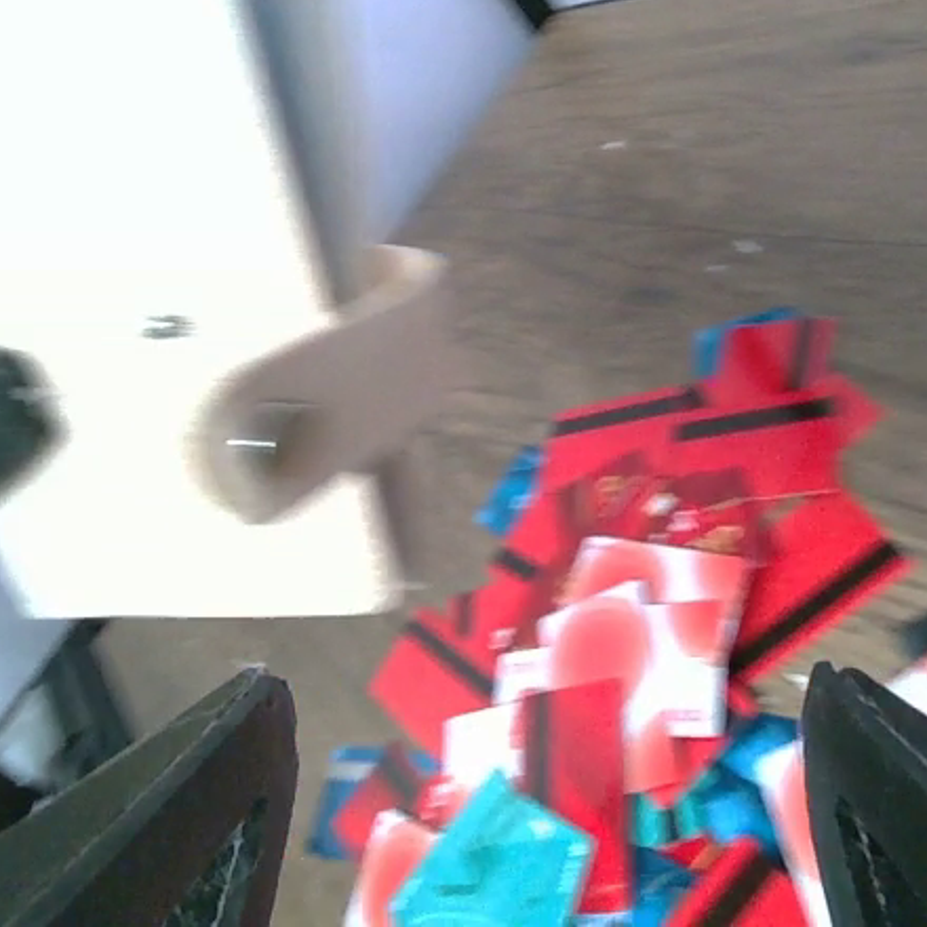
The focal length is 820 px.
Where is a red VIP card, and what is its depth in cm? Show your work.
Position in the image: (435, 675)
Endpoints: (400, 723), (465, 641)
Size in pixels = √((465 − 400)² + (723 − 641)²) = 105 px
Physical size ≈ 5.5 cm
Distance = focal length × physical size ÷ size in pixels = 820 × 5.5 ÷ 105 = 43.0 cm
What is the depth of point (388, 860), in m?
0.382
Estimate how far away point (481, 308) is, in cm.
59.1
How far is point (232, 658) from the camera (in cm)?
55.2
